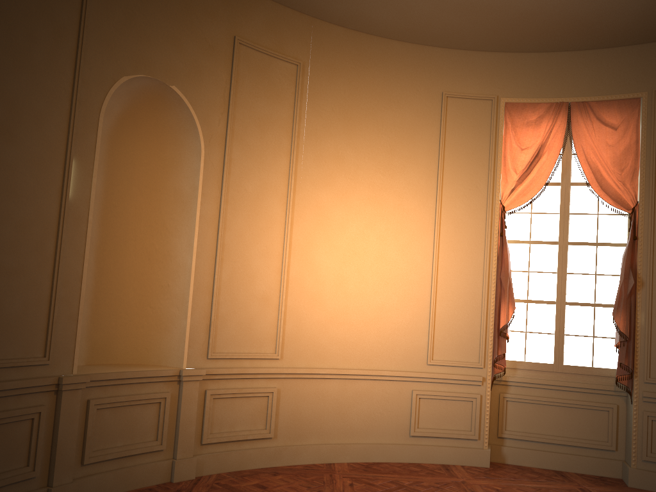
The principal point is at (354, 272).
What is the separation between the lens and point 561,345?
578 centimetres

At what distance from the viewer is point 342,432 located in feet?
18.0

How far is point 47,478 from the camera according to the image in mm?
3714

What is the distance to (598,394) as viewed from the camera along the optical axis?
5.67 m

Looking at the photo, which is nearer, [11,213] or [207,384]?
[11,213]

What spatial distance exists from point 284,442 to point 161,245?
2093mm

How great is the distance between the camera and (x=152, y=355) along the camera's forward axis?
15.5ft

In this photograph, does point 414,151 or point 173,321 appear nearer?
point 173,321

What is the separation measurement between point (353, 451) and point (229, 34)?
3.99m

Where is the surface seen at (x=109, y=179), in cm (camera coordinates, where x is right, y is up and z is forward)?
(-197, 75, 459)

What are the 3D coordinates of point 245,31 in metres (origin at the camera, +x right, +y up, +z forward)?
(-0.97, 2.15, 5.07)

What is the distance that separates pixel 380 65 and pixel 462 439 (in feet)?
12.7

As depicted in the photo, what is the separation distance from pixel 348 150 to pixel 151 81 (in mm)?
1956

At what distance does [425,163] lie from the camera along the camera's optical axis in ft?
19.2

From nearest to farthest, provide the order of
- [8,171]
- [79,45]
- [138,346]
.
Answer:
[8,171] < [79,45] < [138,346]

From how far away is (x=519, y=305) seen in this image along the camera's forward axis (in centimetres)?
595

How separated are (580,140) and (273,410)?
400 centimetres

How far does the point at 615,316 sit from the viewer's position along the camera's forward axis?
17.7ft

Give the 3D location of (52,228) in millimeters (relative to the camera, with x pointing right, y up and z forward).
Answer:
(-1956, 285, 3688)

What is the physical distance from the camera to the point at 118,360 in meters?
4.64

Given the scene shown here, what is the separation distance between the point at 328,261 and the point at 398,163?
1.26 meters

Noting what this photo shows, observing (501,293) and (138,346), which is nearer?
(138,346)

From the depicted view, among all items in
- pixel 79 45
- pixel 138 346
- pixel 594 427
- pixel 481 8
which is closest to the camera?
pixel 79 45
